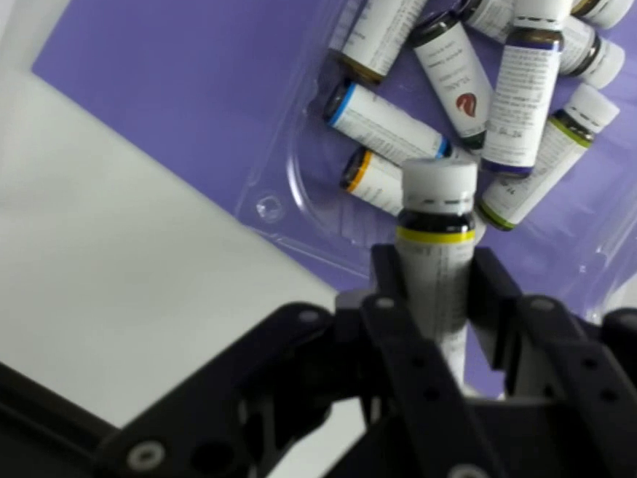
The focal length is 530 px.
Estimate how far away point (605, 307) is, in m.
0.33
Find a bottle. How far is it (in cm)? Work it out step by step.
Position in the image: (576, 123)
Endpoints: (490, 223), (602, 95)
Apparent size = √((602 − 490)² + (223 − 95)²) = 170 px
True size ≈ 7.9 cm
Depth = focal length × true size ÷ apparent size = 530 × 7.9 ÷ 170 = 24.6 cm
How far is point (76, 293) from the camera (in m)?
0.31
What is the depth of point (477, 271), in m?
0.15
